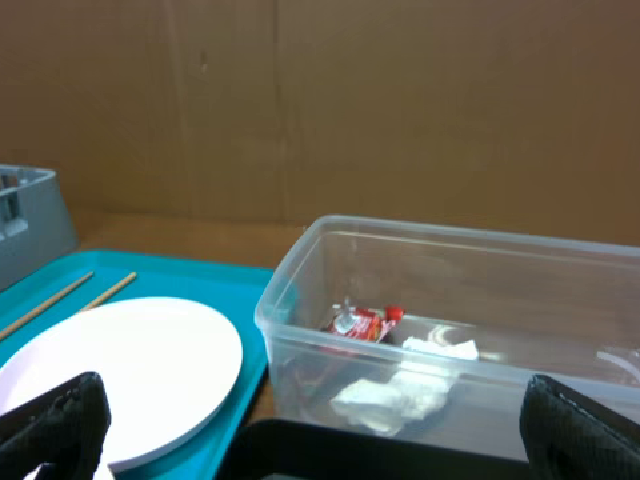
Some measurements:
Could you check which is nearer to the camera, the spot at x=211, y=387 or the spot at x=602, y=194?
The spot at x=211, y=387

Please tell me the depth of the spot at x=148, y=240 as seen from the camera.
597 millimeters

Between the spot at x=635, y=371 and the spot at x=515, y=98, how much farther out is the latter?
159 millimeters

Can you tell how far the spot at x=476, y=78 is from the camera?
518 millimeters

